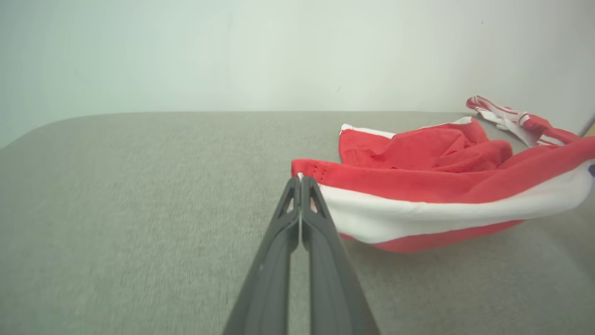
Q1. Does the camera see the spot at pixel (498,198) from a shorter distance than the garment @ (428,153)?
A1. yes

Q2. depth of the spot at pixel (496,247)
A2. 21.4 centimeters

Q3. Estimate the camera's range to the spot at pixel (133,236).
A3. 18.7 centimeters

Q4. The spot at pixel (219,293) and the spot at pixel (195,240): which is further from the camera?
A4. the spot at pixel (195,240)

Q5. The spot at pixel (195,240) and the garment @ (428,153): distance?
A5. 26.6 centimeters

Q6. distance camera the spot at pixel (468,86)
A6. 70.3 centimeters

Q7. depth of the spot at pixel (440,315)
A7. 16.6 centimeters

